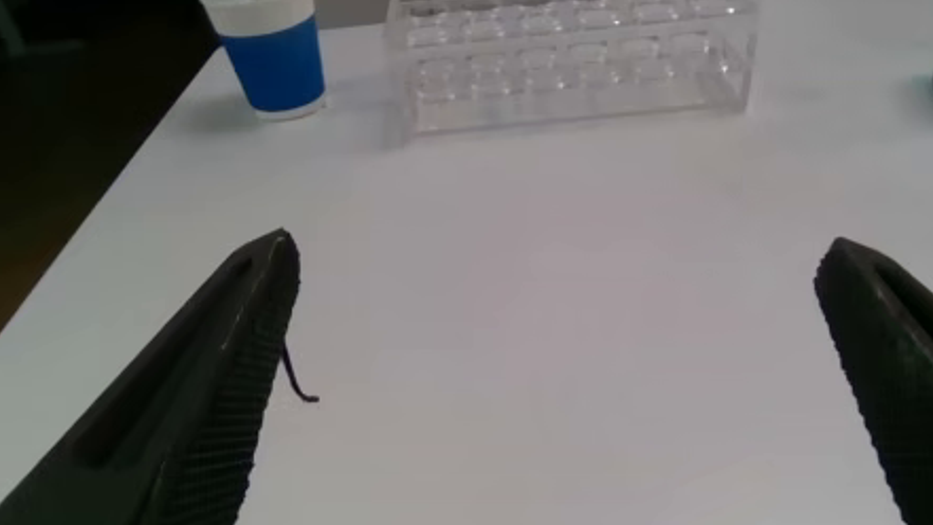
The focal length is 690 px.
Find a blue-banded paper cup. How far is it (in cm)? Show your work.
Pixel: (267, 26)
Edge pixels: (227, 50), (315, 40)
Apparent size = √((315 − 227)² + (50 − 40)²) = 89 px
Real size ≈ 6.1 cm
Distance = focal length × real size / apparent size = 690 × 6.1 / 89 = 47.3 cm
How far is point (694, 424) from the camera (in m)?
0.272
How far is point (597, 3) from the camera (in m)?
0.462
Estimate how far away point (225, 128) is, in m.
0.514
